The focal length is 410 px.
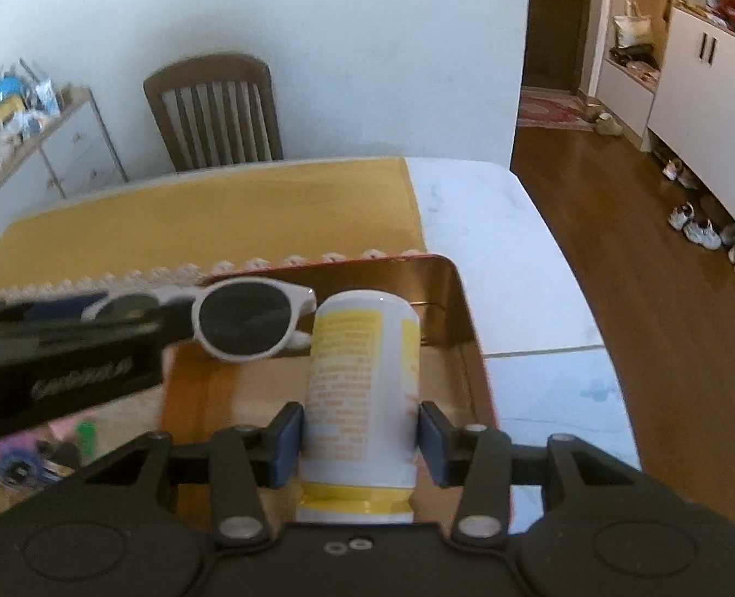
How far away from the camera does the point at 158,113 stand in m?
0.987

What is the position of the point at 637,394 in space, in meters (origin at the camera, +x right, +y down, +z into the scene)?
(0.820, 0.281, 1.008)

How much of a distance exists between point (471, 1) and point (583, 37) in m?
2.001

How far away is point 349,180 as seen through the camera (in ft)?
1.427

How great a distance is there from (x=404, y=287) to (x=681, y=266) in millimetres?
1672

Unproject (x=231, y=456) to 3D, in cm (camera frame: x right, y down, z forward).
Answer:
(-2.9, 3.4, 7.9)

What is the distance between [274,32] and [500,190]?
840mm

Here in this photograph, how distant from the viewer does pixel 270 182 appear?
44.4cm

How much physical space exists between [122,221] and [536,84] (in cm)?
283.8

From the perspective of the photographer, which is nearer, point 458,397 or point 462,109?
point 458,397

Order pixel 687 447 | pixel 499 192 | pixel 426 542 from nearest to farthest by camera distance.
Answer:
pixel 426 542 < pixel 499 192 < pixel 687 447

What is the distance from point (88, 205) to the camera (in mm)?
473

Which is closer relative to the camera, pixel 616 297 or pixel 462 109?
pixel 462 109

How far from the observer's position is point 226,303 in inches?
6.89

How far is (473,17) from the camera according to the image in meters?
0.860

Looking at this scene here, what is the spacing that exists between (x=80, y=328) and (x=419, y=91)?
1.135 meters

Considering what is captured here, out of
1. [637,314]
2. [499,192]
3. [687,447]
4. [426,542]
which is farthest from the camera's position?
[637,314]

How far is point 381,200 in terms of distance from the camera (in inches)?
16.06

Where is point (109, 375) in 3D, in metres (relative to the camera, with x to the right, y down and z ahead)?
(-0.071, 0.021, 0.094)

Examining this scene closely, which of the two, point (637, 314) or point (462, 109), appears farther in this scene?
point (637, 314)

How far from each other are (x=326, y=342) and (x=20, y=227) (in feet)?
2.167

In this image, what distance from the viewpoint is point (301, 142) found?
1.147 meters

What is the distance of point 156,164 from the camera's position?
3.775 ft
